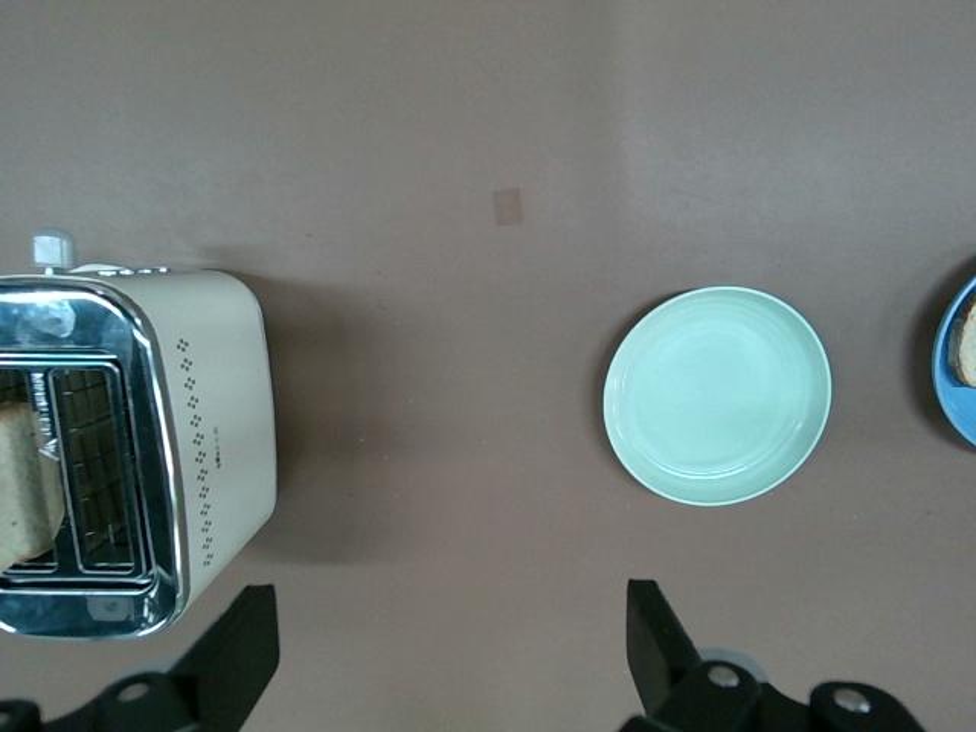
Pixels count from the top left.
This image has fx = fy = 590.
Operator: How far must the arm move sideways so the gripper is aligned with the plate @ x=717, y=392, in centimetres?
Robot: Right: 21.1 cm
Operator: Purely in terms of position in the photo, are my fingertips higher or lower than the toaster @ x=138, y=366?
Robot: Lower
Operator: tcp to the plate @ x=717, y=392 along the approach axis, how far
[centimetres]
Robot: About 36.8 cm
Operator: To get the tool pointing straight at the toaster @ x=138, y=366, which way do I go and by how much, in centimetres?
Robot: Left: 20.9 cm, then up: 4.8 cm
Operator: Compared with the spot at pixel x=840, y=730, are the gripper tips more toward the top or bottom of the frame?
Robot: Top
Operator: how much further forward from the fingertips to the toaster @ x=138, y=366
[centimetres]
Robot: About 20.1 cm
